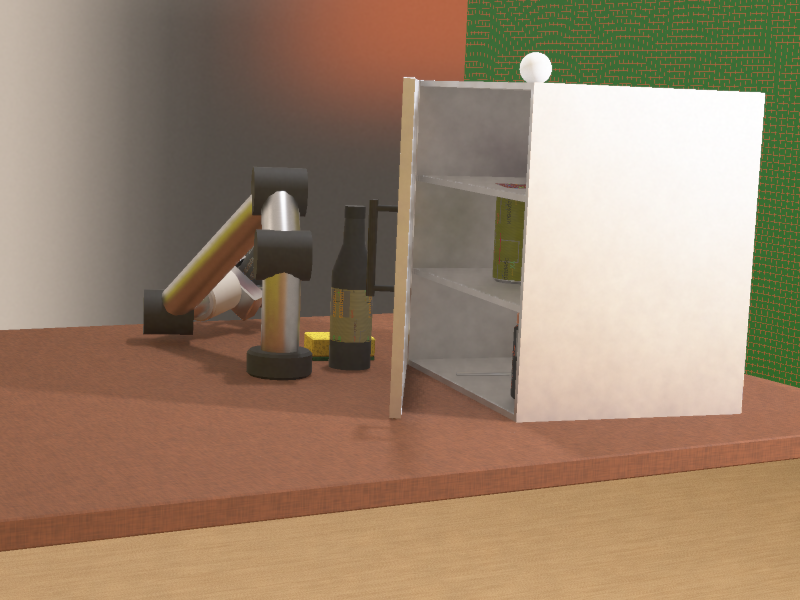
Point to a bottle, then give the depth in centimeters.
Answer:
[351, 298], 212.1 centimeters

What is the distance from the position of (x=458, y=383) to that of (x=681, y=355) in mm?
307

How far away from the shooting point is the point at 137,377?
2020mm

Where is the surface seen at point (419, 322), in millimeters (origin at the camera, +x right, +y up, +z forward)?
(28, -33, 2195)

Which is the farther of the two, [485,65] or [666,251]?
[485,65]

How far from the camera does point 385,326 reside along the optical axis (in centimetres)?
254.8

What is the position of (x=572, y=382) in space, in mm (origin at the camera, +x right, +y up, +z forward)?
(213, -102, 1859)

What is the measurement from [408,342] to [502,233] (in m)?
0.25

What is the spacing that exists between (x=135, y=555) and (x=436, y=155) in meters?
2.37

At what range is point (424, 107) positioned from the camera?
2150 millimetres

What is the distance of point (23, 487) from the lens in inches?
57.34

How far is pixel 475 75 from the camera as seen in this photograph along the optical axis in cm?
750.9

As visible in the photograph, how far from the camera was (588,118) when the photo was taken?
5.954 feet

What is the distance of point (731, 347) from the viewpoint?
6.329 feet

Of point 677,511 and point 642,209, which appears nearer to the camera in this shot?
point 642,209

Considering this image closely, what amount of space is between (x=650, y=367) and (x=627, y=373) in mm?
33

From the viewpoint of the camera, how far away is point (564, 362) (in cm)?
185.1

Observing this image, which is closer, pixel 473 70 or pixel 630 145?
pixel 630 145
